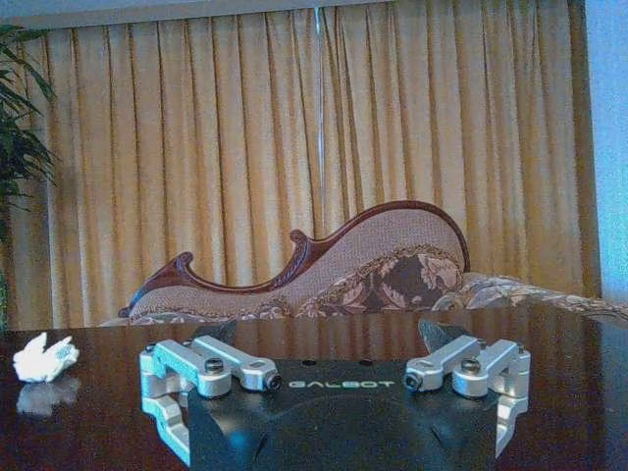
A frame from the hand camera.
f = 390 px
real distance the scrap at pixel column 44, row 358 to pixel column 21, row 92 ... 2.64 metres
farther from camera (the scrap at pixel column 44, row 358 vs pixel column 16, row 66) ... Pixel column 16, row 66
distance from camera to pixel column 561, row 149 ... 2.34 metres
pixel column 52, row 264 camera distance ... 2.42 metres
lens-to-pixel column 21, row 92 distance ... 2.36 metres
pixel column 397, row 142 camera distance ... 2.37 metres
range to pixel column 554, row 274 ... 2.35 metres
